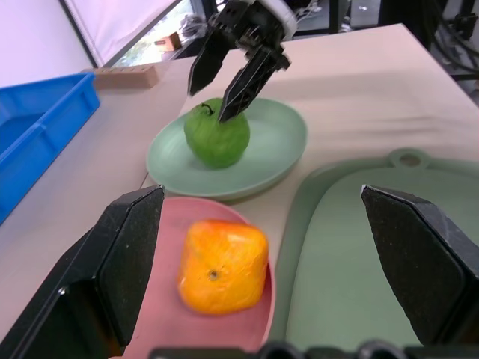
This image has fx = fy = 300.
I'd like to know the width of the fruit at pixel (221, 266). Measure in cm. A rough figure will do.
About 6 centimeters.
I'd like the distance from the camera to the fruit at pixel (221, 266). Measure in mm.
About 188 millimeters.
